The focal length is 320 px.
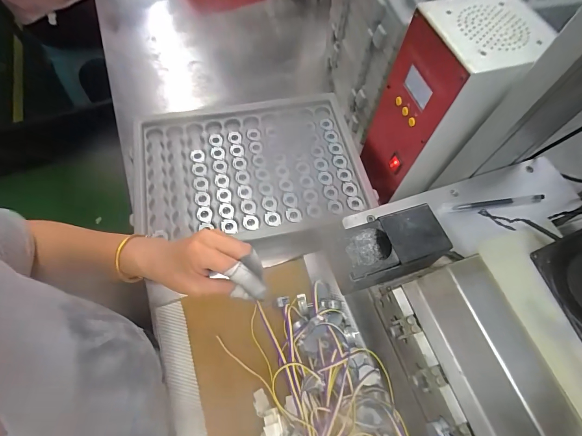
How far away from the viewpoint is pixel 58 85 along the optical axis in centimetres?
138.0

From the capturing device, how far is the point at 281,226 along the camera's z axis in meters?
0.508

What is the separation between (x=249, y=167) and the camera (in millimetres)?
572

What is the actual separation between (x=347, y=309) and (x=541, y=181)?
0.324 m

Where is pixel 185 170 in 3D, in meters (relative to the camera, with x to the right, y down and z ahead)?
(-0.186, -0.084, 0.558)

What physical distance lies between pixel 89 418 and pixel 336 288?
0.309m

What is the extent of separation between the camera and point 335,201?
54.8 cm

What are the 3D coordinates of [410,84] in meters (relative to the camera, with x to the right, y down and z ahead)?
(0.159, -0.178, 0.421)

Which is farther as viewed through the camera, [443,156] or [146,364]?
[443,156]

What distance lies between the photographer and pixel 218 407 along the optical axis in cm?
42.4

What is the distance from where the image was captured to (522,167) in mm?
453

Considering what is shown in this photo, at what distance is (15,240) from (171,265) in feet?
0.547

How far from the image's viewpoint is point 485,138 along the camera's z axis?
0.384 metres

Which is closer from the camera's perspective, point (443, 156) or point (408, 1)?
point (443, 156)

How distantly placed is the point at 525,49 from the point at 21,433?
0.538 metres

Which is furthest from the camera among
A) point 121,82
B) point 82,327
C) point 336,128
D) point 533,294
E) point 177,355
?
point 121,82

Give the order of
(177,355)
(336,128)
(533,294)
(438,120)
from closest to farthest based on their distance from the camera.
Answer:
(533,294) < (438,120) < (177,355) < (336,128)

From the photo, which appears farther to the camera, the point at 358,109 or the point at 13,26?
the point at 13,26

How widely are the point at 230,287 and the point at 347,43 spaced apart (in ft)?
1.949

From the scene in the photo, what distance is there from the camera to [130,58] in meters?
0.843

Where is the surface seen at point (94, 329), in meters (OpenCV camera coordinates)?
(-0.160, 0.091, 0.257)

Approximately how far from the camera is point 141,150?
57.0 cm

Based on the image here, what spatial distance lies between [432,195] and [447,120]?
0.322 ft
